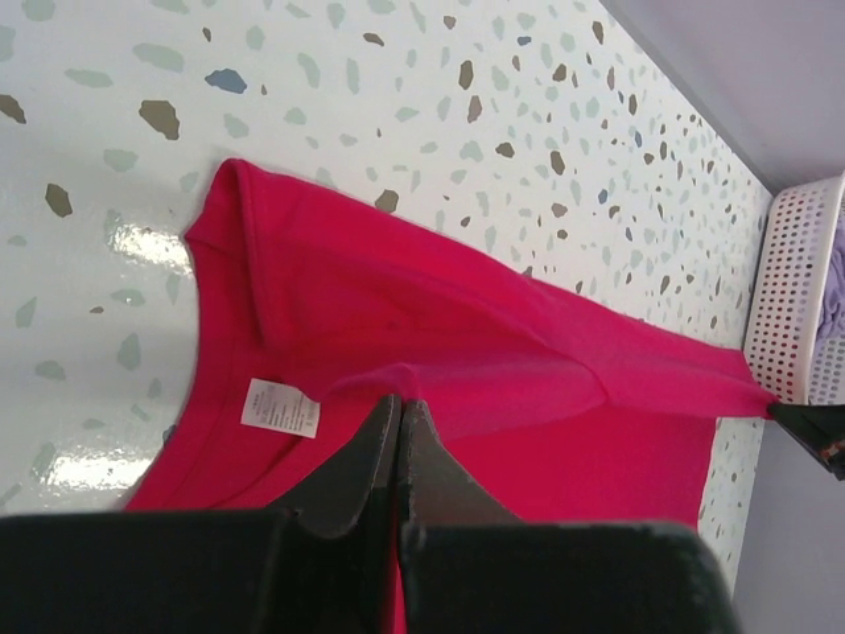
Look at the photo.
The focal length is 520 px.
1. Determine the physical width of the white label at x=273, y=406. No need to be exact.
around 24 millimeters
2. Estimate the actual length of the white label at x=273, y=406. No need to be exact.
around 41 millimeters
3. the depth at the cloth at x=345, y=322? No need to be exact.
around 294 millimeters
